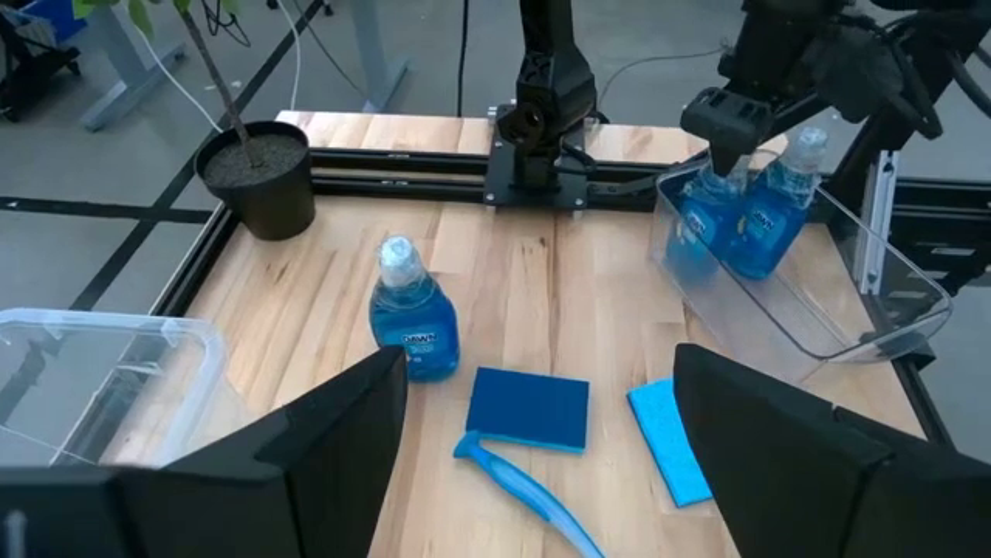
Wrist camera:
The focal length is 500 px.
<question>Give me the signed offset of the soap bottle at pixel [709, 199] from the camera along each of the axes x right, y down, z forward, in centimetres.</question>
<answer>(20.2, -8.1, 48.0)</answer>
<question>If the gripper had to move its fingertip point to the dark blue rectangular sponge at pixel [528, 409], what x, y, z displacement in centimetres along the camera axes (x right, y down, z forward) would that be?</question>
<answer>(1.6, 9.3, 33.5)</answer>
